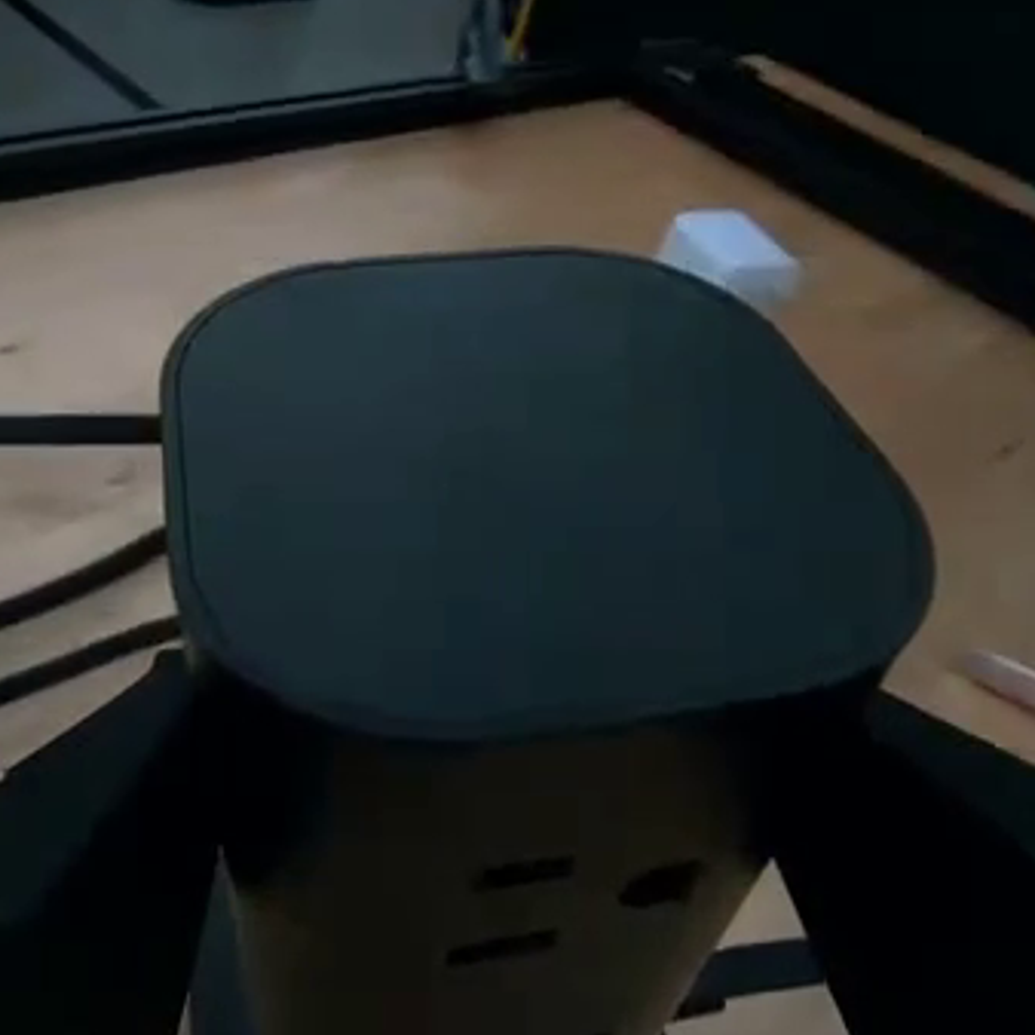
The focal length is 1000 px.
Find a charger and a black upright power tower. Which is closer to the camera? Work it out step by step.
Charger: at (724, 255), depth ≈ 39.9 cm
Black upright power tower: at (537, 488), depth ≈ 8.1 cm
Compare the depths: 8.1 < 39.9
Closer to the camera: black upright power tower
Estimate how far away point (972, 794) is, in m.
0.071
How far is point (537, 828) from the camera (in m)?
0.076
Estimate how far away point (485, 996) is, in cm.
10.0
